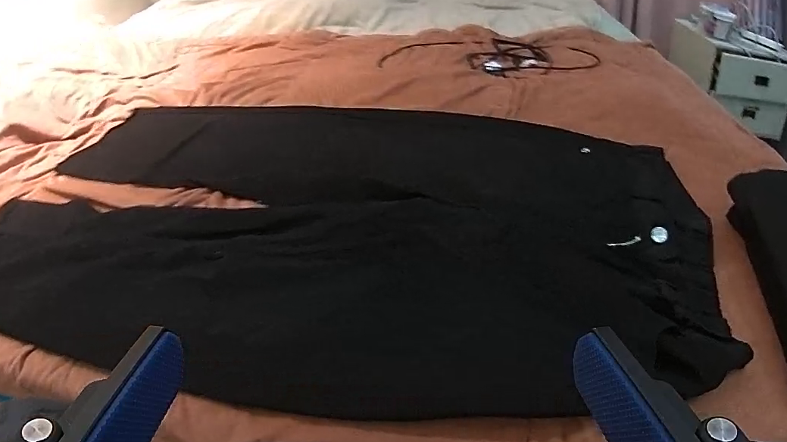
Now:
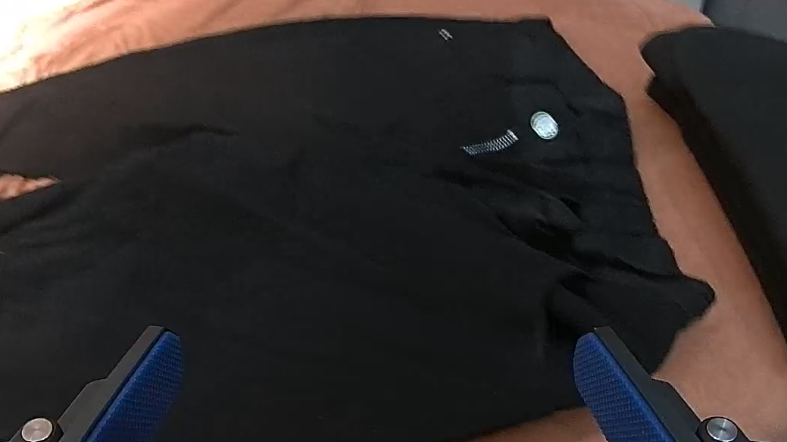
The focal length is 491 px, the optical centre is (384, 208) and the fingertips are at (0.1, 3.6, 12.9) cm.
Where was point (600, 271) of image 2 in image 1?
[687, 331]
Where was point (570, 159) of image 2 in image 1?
[672, 259]
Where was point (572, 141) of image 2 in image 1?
[674, 247]
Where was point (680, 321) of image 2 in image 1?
[728, 368]
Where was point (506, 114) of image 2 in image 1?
[627, 220]
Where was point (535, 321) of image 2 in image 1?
[652, 351]
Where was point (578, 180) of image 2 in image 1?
[676, 273]
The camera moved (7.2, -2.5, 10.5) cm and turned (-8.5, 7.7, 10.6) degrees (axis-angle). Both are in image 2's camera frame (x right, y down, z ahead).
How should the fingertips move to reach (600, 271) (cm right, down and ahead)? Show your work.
Same point in image 1: (687, 331)
Lens distortion: too large to triangulate
Depth by eye ≈ 20.8 cm
Right of the camera ≈ 9.9 cm
Down from the camera ≈ 2.9 cm
From the fingertips = (right, down, depth) - fingertips = (9.9, 2.9, 20.8) - (0.1, 3.6, 12.9) = (9.8, -0.7, 7.9) cm
Between the fingers? no
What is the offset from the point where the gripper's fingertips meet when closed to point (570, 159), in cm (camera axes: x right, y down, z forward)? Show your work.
Same point in image 1: (672, 259)
Lens distortion: too large to triangulate
Depth by eye ≈ 26.4 cm
Right of the camera ≈ 10.6 cm
Down from the camera ≈ -2.8 cm
From the fingertips = (right, down, depth) - fingertips = (10.6, -2.8, 26.4) - (0.1, 3.6, 12.9) = (10.5, -6.4, 13.5) cm
Between the fingers? no
